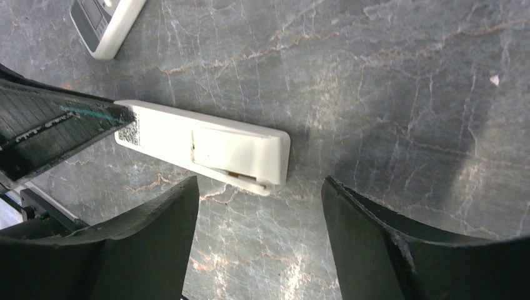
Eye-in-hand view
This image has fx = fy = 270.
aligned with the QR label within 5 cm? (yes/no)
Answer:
No
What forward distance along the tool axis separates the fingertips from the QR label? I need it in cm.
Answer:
That'd be 6.0 cm.
